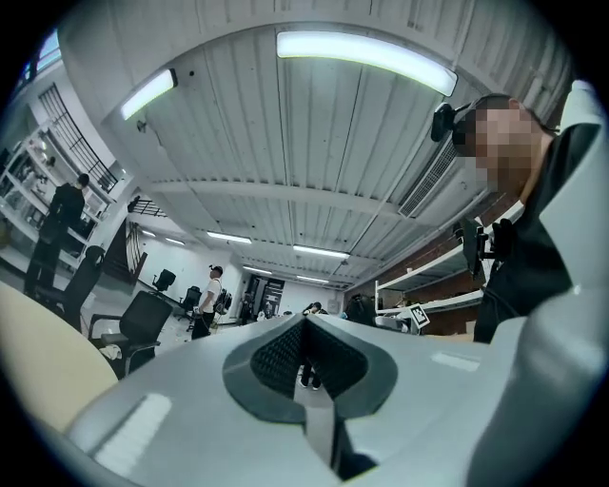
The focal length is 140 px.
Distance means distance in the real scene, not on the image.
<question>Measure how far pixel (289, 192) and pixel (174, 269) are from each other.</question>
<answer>5.67 m</answer>
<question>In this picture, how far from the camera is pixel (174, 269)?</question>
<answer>4.44 m</answer>
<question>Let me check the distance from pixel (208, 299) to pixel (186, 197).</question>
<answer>2.40 m</answer>
